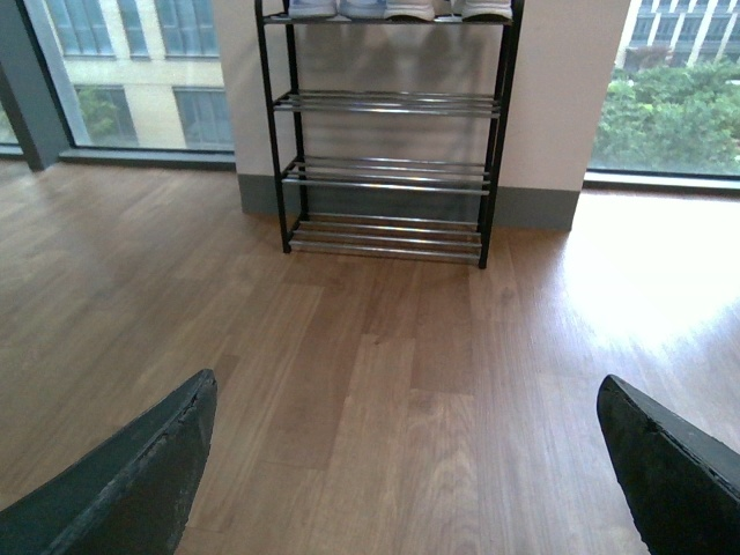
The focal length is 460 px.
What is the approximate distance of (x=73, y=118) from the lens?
1.647 meters

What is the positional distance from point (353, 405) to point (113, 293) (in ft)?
2.084

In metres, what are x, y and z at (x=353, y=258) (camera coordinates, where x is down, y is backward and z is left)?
(-0.062, -1.167, 0.043)

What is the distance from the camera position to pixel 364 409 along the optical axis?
29.81 inches

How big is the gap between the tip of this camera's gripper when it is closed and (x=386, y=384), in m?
0.724

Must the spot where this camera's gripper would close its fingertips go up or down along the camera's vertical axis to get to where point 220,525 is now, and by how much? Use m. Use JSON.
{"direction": "down", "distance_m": 0.295}

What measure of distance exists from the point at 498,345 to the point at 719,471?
851 millimetres

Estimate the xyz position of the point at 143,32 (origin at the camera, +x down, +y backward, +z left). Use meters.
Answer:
(-0.794, -1.447, 0.719)

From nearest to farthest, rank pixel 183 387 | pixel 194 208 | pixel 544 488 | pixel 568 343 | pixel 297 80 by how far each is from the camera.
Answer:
pixel 183 387 → pixel 544 488 → pixel 568 343 → pixel 297 80 → pixel 194 208

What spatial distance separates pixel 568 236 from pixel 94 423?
3.886 feet

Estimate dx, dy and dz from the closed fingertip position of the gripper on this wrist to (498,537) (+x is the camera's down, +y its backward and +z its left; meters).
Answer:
(0.300, -0.479, -0.155)

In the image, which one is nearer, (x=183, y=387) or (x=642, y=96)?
(x=183, y=387)

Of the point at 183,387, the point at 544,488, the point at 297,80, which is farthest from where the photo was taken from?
the point at 297,80

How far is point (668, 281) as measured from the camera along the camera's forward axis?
1.071 metres

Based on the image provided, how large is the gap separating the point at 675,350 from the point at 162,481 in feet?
3.311

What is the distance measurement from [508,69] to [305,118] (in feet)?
1.756

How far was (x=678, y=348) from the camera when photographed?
0.876m

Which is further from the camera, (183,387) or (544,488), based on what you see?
(544,488)

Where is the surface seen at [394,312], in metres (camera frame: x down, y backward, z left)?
(0.063, -0.978, -0.052)

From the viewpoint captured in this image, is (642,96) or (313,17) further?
(642,96)

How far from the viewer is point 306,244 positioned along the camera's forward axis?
1.216 metres

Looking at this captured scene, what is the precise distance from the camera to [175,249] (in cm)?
120.0

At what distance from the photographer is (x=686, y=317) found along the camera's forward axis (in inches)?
37.55

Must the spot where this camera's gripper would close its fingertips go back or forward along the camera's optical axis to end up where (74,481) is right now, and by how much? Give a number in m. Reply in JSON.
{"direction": "back", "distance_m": 0.034}

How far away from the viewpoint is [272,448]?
69.6 cm

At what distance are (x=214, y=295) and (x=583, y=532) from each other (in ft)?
2.678

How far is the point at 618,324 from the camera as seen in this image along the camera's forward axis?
0.940 meters
